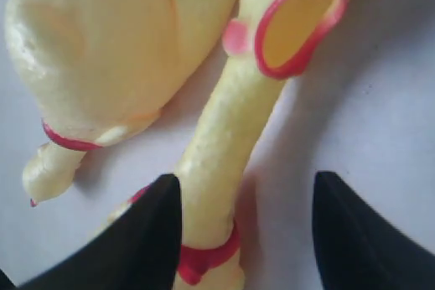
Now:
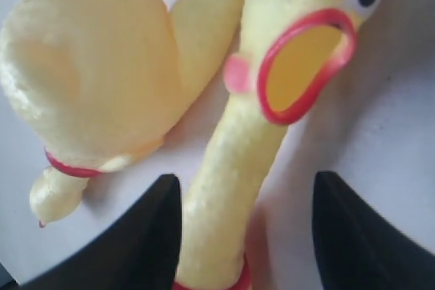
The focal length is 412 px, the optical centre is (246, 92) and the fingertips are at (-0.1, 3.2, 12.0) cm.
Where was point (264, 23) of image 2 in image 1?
out of view
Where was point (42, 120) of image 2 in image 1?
[46, 80]
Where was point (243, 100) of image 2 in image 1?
[240, 60]
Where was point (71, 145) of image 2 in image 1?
[71, 110]
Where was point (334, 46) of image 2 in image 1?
[327, 7]
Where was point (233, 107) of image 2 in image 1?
[230, 68]
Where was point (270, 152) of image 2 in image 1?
[263, 113]
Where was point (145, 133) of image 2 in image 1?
[143, 102]
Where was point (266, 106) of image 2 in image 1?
[263, 62]
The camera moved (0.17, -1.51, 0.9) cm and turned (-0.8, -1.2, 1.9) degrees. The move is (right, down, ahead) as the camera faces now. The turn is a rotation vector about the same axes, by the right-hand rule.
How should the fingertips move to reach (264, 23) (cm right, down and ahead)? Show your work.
In image 1: out of view, so can't triangulate
Depth ~ 12.0 cm
Right of the camera = (x - centre x) * depth / focal length = (264 - 246) * 12.0 / 412 = 0.5 cm
Down from the camera = (y - centre y) * depth / focal length = (23 - 92) * 12.0 / 412 = -2.0 cm
From the fingertips = (right, down, depth) - fingertips = (0.5, -2.0, 12.0) - (-0.1, 3.2, 12.0) = (0.6, -5.2, 0.0) cm
Between the fingers? no
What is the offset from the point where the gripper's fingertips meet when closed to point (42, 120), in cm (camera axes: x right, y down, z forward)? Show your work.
In image 1: (46, 80)
Lens distortion: small
With the camera's turn undone = (46, 80) rotated by (0.8, 1.2, -1.9) degrees = (56, 81)
Disparity in y = 81 - 120 = -39 px
Pixels from centre = 81 - 92 = -11 px
Depth = (focal length * move down - pixels from centre * move ahead) / disparity = (412 * (-1.51) - (-11) * 0.9) / (-39) = (-622.12 - (-9.9)) / (-39) = -612.22 / (-39) = 15.7 cm
Right of the camera = (x - centre x) * depth / focal length = (42 - 246) * 15.7 / 412 = -7.8 cm
Down from the camera = (y - centre y) * depth / focal length = (120 - 92) * 15.7 / 412 = 1.1 cm
From the fingertips = (right, down, depth) - fingertips = (-7.8, 1.1, 15.7) - (-0.1, 3.2, 12.0) = (-7.7, -2.1, 3.7) cm
Between the fingers? no
